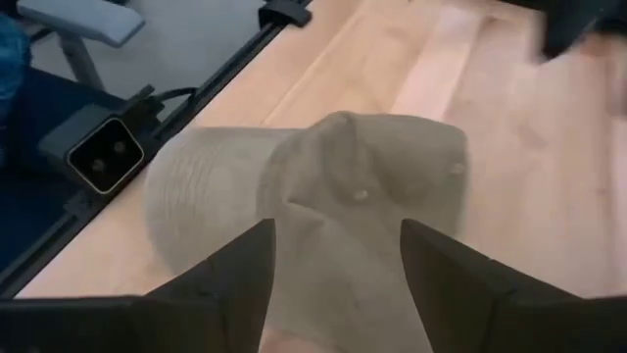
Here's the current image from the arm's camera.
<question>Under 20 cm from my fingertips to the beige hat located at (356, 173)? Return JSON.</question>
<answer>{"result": true}</answer>
